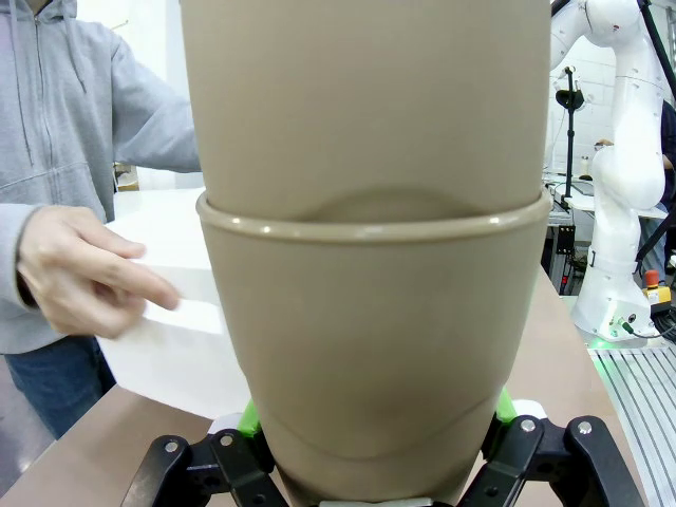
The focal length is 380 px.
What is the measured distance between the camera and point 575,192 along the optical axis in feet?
6.74

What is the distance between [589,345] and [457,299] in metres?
0.81

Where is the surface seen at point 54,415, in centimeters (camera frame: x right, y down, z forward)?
(-52.6, 28.6, 52.1)

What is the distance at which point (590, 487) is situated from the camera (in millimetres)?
65

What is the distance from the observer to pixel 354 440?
8.1 cm

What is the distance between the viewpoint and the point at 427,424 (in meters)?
0.08

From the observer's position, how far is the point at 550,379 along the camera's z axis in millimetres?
403

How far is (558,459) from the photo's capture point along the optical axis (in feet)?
0.26

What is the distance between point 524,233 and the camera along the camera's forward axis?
6.4cm

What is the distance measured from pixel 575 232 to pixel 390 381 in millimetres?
2204

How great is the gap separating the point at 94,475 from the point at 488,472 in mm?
378

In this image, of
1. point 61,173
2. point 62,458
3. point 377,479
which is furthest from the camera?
point 61,173

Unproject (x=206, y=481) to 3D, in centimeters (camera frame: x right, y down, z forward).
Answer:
(-3.6, 6.0, 8.8)

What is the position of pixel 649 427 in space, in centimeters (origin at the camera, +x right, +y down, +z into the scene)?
(50.9, 27.5, 43.3)

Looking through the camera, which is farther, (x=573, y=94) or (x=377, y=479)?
(x=573, y=94)

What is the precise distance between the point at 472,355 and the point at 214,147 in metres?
0.06

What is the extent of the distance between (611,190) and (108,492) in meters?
0.93

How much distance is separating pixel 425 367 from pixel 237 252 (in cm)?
4.1

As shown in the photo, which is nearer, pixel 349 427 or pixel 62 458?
pixel 349 427

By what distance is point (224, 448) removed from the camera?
9.1 centimetres

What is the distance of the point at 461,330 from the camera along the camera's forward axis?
0.07 m

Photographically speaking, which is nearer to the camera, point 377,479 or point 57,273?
point 377,479

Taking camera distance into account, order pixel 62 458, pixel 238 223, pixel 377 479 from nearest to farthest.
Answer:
pixel 238 223
pixel 377 479
pixel 62 458
